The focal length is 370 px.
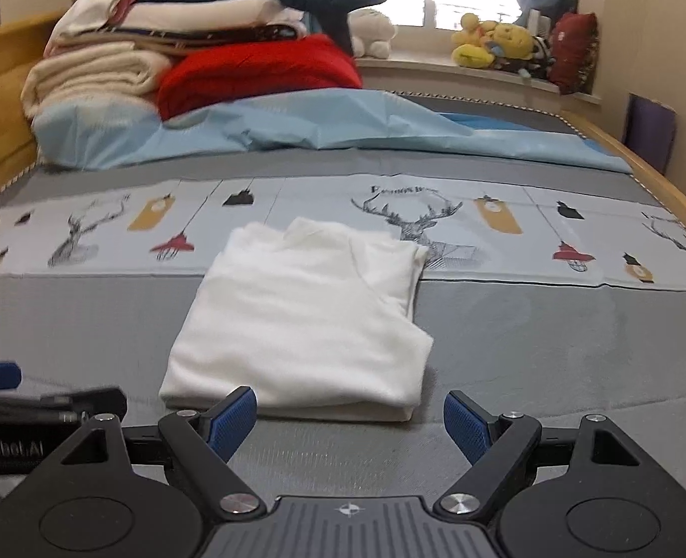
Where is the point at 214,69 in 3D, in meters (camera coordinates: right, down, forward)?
(-0.330, -0.546, 0.822)

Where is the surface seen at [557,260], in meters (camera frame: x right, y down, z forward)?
(0.316, -0.032, 0.490)

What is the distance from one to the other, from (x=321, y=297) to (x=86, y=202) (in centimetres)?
69.1

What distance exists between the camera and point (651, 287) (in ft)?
1.443

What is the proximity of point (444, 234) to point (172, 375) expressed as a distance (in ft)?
1.354

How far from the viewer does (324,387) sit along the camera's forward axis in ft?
0.957

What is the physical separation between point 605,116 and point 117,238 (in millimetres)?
1680

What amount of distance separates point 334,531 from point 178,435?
4.8 centimetres

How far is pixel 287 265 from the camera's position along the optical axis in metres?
0.425

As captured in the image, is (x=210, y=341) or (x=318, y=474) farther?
(x=210, y=341)

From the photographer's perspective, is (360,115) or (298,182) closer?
(298,182)

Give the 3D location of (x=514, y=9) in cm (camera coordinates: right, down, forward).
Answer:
(92.0, -150.9, 150.7)

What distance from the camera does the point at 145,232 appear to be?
0.578 meters

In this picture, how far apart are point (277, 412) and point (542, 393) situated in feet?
0.820

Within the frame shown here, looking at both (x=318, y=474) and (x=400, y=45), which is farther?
(x=400, y=45)

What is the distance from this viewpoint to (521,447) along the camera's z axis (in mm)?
71

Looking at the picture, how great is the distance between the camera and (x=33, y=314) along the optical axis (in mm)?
425

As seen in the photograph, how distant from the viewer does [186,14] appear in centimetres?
82.6

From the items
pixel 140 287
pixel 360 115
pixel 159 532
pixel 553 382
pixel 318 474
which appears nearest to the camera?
pixel 159 532

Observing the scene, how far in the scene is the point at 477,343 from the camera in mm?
372

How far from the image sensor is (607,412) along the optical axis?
28.8 cm

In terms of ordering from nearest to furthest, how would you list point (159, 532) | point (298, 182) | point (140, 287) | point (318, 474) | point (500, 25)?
point (159, 532)
point (318, 474)
point (140, 287)
point (298, 182)
point (500, 25)

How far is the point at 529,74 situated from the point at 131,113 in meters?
1.411
